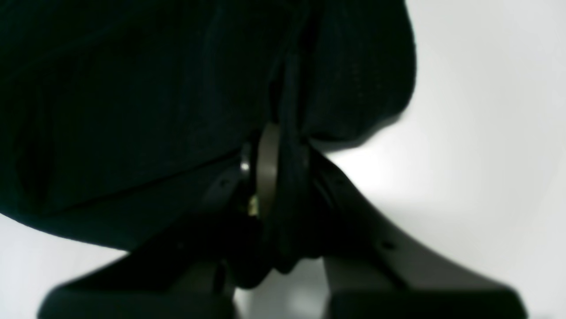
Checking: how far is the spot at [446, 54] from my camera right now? It's 5.2 in away.
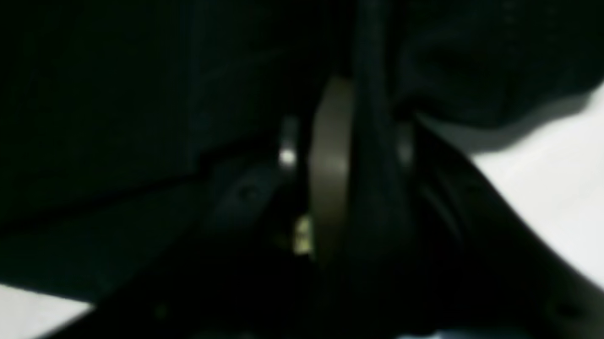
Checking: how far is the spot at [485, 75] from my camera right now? It's 4.2 in away.
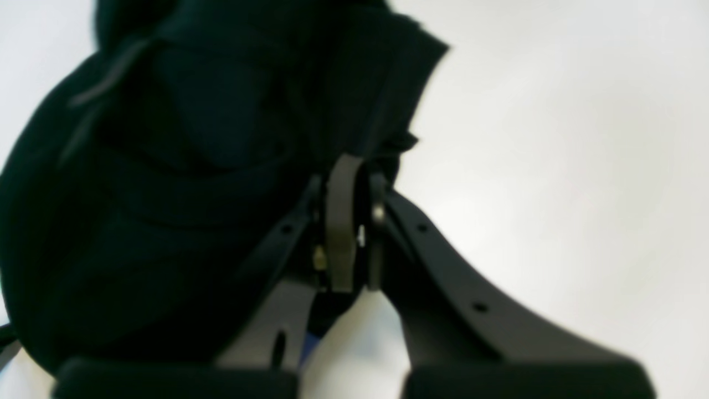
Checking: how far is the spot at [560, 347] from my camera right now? It's 1.9 in away.
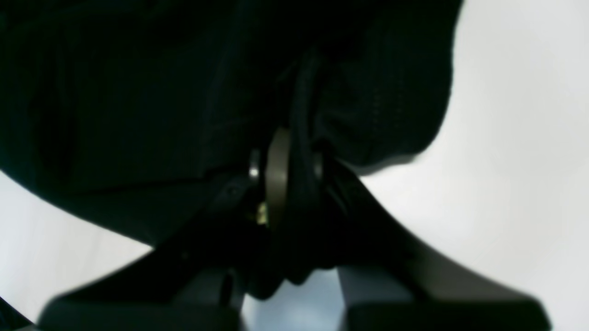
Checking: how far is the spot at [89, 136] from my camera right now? It's 6.3 in away.
